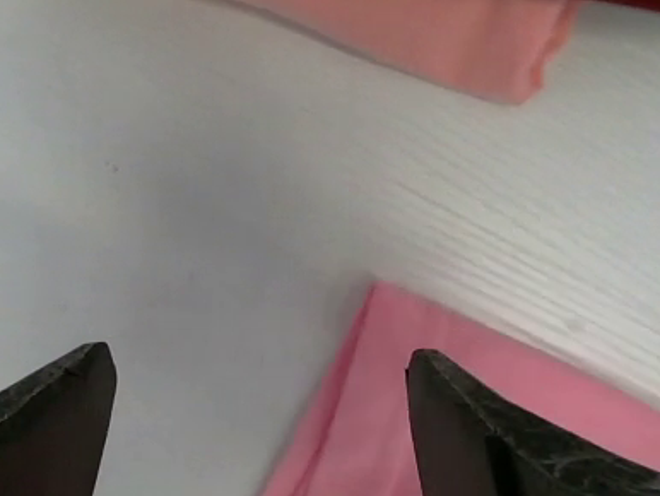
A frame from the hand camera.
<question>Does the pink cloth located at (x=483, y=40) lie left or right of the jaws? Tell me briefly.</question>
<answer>For the pink cloth located at (x=483, y=40), it's right.</answer>
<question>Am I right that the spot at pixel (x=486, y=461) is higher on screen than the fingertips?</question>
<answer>No.</answer>
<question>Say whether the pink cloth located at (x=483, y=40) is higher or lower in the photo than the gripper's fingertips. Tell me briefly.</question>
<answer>In the photo, the pink cloth located at (x=483, y=40) appears higher than the gripper's fingertips.</answer>
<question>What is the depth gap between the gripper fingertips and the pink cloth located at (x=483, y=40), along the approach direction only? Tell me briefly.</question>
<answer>About 7.5 cm, forward only.</answer>
